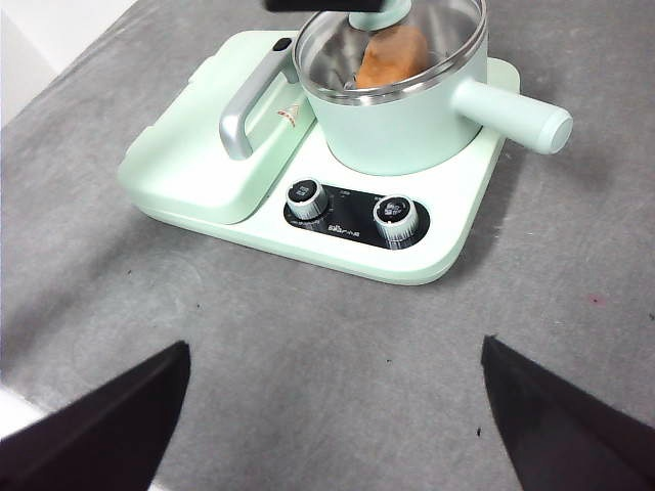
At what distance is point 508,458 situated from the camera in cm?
30.7

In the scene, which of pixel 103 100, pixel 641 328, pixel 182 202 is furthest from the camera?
pixel 103 100

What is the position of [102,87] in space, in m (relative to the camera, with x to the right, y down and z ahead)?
(-0.392, -0.264, 0.781)

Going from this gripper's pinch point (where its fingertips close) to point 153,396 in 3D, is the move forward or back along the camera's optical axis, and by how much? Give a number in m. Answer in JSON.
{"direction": "back", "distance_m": 0.022}

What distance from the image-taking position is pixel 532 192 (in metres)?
0.42

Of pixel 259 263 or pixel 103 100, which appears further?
pixel 103 100

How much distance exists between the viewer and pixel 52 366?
0.47 metres

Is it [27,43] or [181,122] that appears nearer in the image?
[181,122]

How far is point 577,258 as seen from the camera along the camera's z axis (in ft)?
1.22

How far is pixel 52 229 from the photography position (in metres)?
0.60

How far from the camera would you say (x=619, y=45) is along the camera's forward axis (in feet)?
1.62

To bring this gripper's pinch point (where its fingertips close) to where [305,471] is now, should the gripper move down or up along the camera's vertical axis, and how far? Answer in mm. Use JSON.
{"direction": "down", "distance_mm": 137}

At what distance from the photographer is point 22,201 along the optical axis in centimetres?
65.3

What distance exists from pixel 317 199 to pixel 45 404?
0.33 metres

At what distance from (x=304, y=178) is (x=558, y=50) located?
0.33m

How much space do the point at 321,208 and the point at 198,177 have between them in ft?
0.41

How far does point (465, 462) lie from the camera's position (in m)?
0.31

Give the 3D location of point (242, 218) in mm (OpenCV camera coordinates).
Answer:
(-87, -24, 427)

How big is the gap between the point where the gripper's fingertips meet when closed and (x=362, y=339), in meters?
0.27

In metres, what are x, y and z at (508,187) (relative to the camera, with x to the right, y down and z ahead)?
(0.161, -0.053, 0.431)

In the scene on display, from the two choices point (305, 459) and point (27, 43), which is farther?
point (27, 43)

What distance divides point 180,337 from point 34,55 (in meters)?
1.31

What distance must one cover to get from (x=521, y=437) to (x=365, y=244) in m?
0.28

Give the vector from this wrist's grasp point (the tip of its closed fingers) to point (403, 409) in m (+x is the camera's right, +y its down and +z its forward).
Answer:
(0.050, 0.094, 0.221)

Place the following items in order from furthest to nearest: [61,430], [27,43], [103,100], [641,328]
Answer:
1. [27,43]
2. [103,100]
3. [641,328]
4. [61,430]

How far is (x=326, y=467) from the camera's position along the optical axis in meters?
0.34

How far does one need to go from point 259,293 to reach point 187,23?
0.62 m
